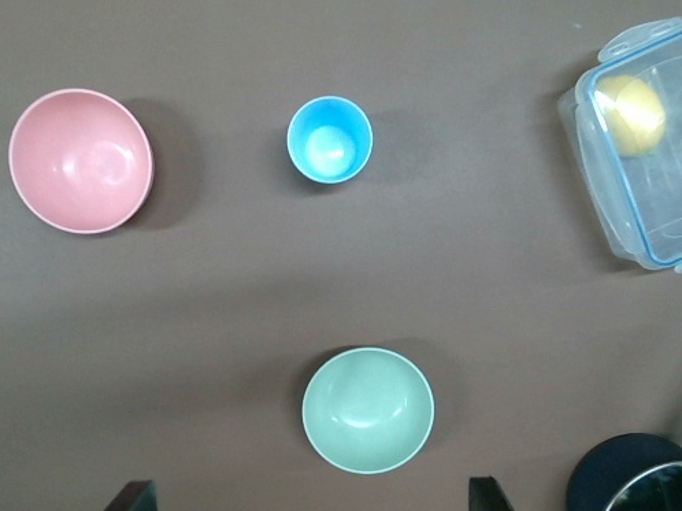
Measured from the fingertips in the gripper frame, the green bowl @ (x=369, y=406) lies 3.6 cm right, 11.4 cm down and 41.2 cm forward.
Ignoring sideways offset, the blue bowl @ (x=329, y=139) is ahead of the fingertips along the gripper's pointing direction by 39.9 cm.
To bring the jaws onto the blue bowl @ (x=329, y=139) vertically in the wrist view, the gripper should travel 17.1 cm up.
